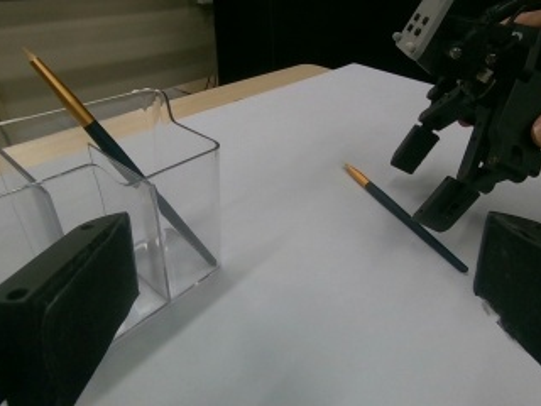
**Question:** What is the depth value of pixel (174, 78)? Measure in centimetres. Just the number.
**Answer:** 175

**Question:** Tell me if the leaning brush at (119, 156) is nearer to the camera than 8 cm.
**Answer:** No

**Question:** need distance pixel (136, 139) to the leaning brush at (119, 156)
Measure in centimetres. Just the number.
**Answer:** 3

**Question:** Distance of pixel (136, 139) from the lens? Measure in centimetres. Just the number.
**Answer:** 21

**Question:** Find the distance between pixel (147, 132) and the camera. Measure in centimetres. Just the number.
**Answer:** 21

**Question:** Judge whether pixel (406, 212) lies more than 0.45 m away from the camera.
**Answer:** No

